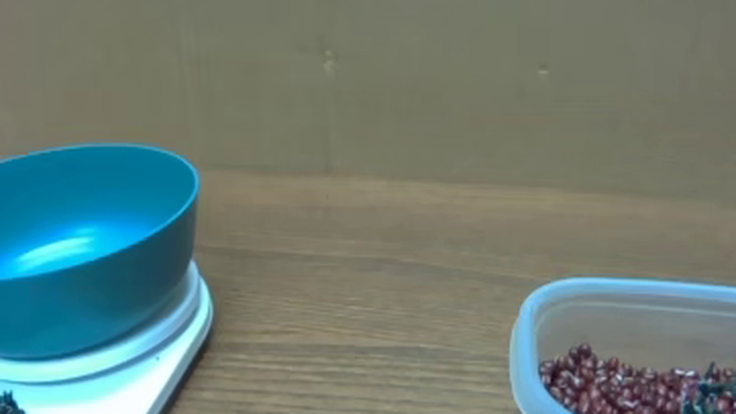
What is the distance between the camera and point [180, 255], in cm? 36.3 centimetres
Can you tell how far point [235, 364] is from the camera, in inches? 15.7 inches
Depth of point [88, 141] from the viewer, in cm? 69.9 centimetres
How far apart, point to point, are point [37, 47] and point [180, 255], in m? 0.424 metres
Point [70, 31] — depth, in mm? 645 millimetres
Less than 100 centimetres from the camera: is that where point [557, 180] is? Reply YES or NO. YES
